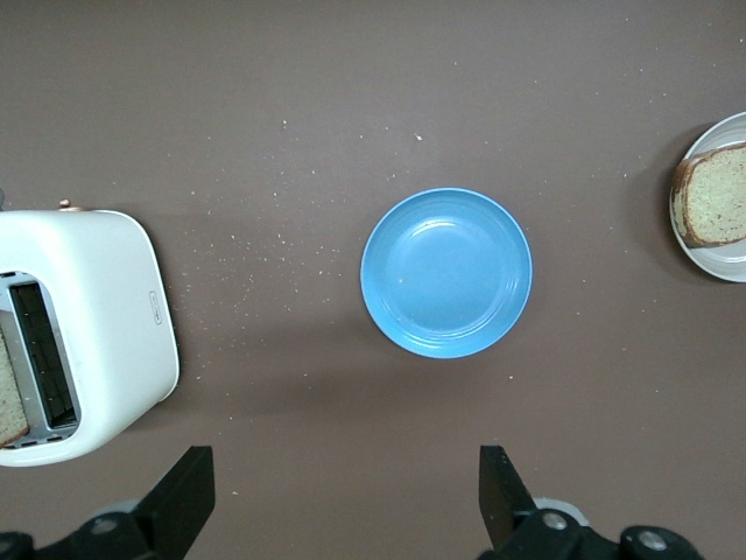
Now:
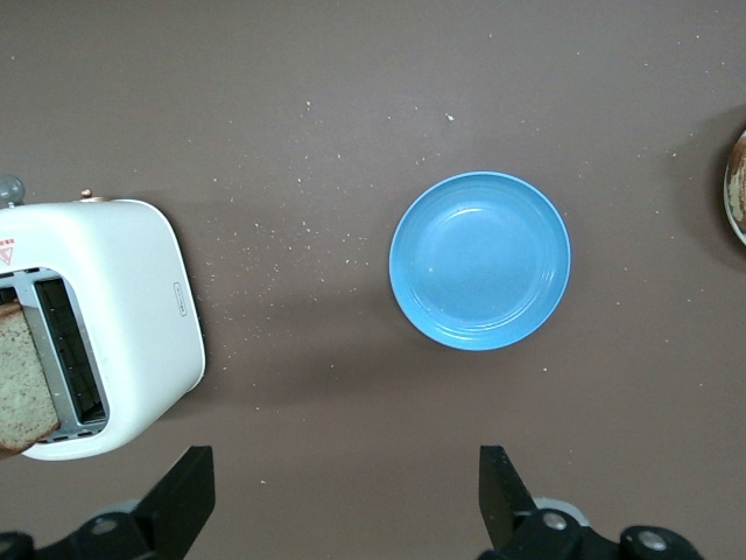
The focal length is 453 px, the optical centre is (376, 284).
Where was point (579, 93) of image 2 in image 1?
[538, 118]
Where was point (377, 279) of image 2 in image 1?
[349, 290]
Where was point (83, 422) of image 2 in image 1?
[53, 427]
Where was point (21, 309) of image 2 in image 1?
out of view
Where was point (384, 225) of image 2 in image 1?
[356, 238]
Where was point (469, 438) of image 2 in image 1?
[442, 448]
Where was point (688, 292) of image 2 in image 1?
[642, 303]
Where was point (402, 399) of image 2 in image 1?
[374, 408]
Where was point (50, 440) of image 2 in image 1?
[18, 445]
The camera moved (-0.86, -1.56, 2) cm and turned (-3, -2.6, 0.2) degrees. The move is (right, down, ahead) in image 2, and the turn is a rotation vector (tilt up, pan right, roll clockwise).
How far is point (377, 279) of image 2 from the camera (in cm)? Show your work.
In image 1: (349, 290)
Lens distortion: small
Without the rotation = (349, 290) rotated by (3, 2.6, -0.2) degrees = (370, 266)
Shift in y = 266 − 279 = -13 px
Pixels from centre = 266 − 284 = -18 px
Depth = (focal length × move down − pixels from centre × move ahead) ÷ shift = (453 × (-1.56) − (-18) × 2) ÷ (-13) = (-706.68 − (-36)) ÷ (-13) = -670.68 ÷ (-13) = 51.6 cm
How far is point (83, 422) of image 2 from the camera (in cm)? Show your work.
In image 1: (53, 427)
Lens distortion: small
Without the rotation = (53, 427) rotated by (3, 2.6, -0.2) degrees = (88, 398)
Shift in y = 398 − 422 = -24 px
Pixels from centre = 398 − 284 = 114 px
Depth = (focal length × move down − pixels from centre × move ahead) ÷ shift = (453 × (-1.56) − 114 × 2) ÷ (-24) = (-706.68 − 228) ÷ (-24) = -934.68 ÷ (-24) = 38.9 cm
